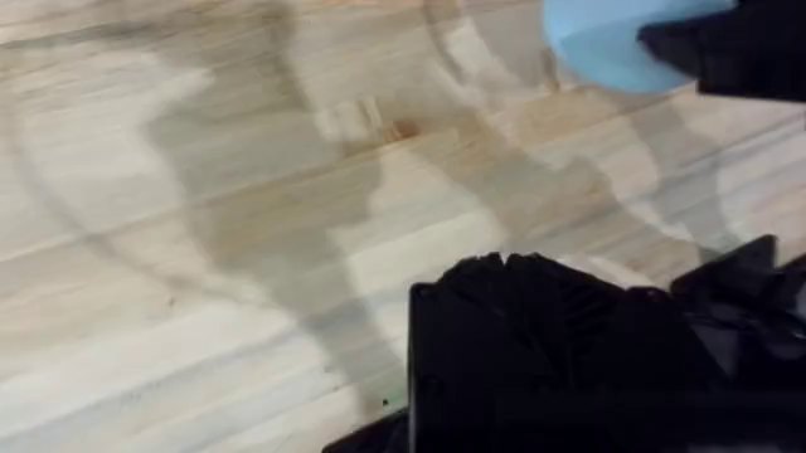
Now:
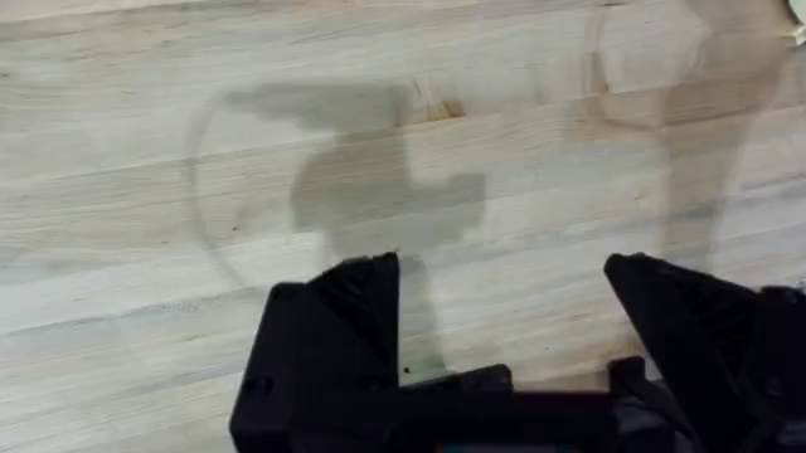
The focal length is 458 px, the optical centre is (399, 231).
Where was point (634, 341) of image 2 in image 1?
hidden
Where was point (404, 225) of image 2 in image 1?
[367, 262]
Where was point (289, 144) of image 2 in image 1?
[221, 196]
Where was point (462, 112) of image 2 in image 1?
[416, 130]
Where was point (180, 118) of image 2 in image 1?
[72, 188]
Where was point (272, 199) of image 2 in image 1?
[211, 263]
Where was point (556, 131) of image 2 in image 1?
[512, 137]
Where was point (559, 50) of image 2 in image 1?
[510, 50]
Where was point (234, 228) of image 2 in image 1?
[171, 302]
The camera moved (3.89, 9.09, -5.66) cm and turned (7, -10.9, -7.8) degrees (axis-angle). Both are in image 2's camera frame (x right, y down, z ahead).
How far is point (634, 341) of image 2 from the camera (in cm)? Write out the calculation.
Match in image 1: hidden, so can't triangulate
Depth by eye: about 56.5 cm
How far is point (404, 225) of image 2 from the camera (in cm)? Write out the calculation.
Match in image 1: (367, 262)
Lens distortion: small
Without the rotation = (367, 262) rotated by (-7, 10.9, 7.8) degrees = (447, 320)
Parallax in y = 320 - 225 = 95 px
Pixels from centre = 320 - 231 = 89 px
Depth = (focal length * move down - pixels from centre * move ahead) / parallax = (458 * 9.09 - 89 * (-5.66)) / 95 = (4163.22 - (-503.74)) / 95 = 4666.96 / 95 = 49.1 cm
